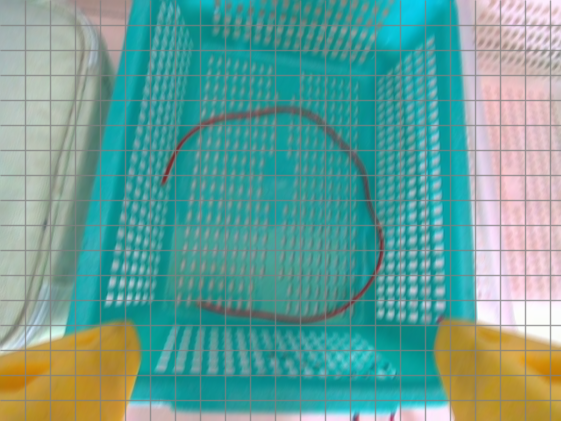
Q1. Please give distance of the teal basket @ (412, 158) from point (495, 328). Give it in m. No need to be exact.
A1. The 3D distance between the teal basket @ (412, 158) and point (495, 328) comes to 0.25 meters.

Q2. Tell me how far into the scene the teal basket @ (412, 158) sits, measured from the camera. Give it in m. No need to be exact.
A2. In this image, the depth of the teal basket @ (412, 158) is roughly 0.31 meters.

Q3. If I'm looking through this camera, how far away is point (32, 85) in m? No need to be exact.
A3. From where the picture was taken, point (32, 85) is about 0.23 meters away.

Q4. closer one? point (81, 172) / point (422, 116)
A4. When point (81, 172) and point (422, 116) are compared by distance to the camera, the closer is point (81, 172).

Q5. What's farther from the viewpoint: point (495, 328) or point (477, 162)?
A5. From the camera's viewpoint, the farther of point (495, 328) and point (477, 162) is point (477, 162).

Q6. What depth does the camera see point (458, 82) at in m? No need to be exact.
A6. Point (458, 82) sits 0.28 meters from the camera.

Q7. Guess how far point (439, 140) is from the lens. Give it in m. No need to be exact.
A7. Looking through the camera, point (439, 140) is about 0.28 meters away.

